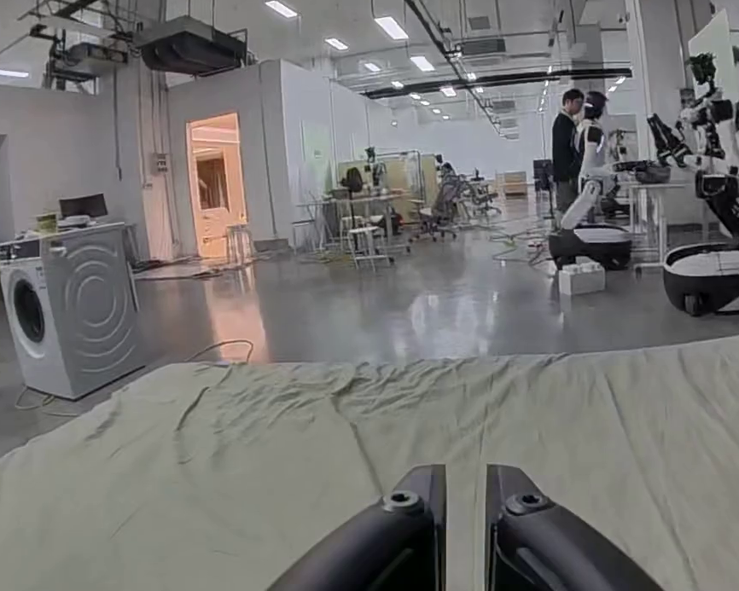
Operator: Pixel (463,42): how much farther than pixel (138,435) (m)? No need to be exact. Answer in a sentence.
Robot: Relative to the camera, pixel (463,42) is deeper than pixel (138,435) by 6.11 m.
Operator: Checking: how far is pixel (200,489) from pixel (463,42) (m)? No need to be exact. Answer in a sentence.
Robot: Going straight from pixel (200,489) to pixel (463,42) covers 7.84 m.
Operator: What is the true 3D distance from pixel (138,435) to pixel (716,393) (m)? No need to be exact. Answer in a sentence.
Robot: The estimated distance from pixel (716,393) to pixel (138,435) is 1.05 m.
